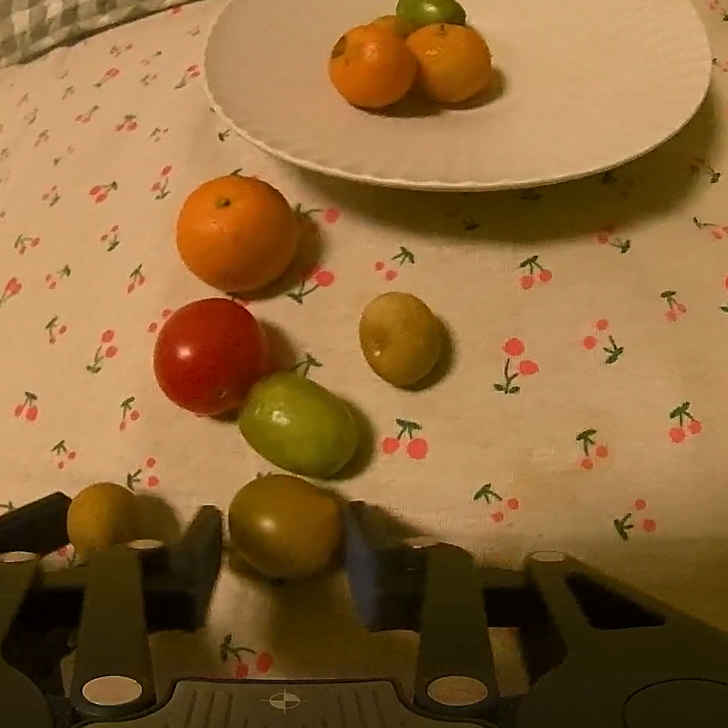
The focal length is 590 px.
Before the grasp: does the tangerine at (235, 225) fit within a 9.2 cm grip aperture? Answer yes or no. yes
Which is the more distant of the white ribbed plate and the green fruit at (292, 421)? the white ribbed plate
